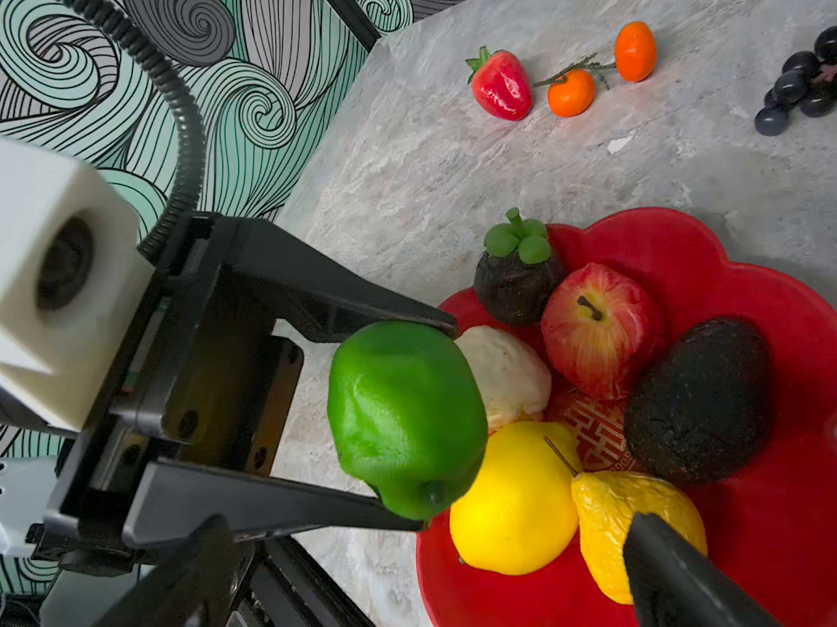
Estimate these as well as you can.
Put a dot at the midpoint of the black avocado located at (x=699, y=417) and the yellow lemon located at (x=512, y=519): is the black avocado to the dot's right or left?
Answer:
Right.
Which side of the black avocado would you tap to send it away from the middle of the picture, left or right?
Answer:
Left.
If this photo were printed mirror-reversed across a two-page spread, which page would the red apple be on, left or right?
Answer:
Left.
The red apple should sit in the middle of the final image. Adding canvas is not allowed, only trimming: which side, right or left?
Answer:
Left.
